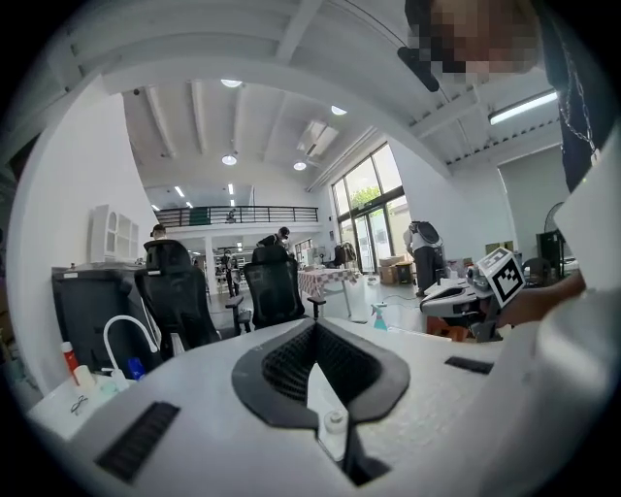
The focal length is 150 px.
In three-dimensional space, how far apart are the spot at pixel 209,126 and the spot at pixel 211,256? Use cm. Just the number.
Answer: 513.7
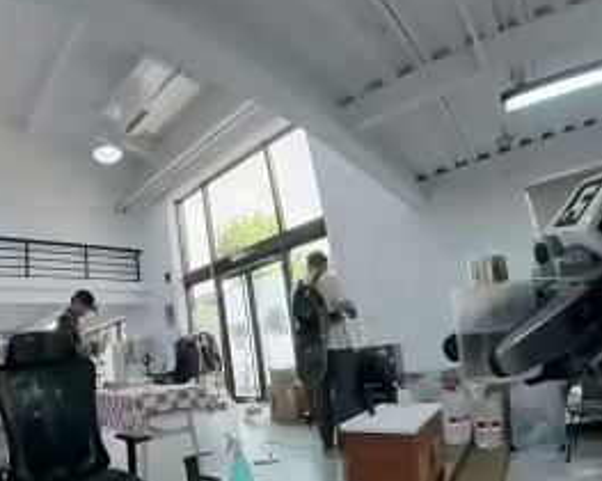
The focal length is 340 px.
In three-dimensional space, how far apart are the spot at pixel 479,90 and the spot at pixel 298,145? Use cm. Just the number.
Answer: 350.8
